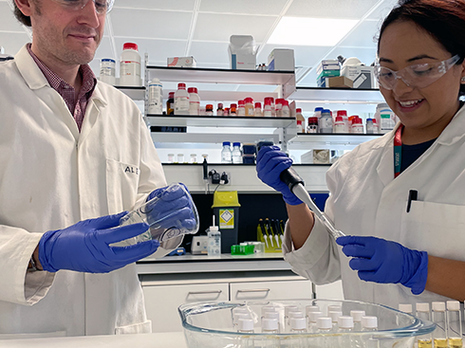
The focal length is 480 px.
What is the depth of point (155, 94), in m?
3.08
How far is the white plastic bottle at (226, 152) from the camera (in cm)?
343.4
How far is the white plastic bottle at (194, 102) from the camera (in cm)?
318.9
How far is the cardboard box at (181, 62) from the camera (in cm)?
329.7
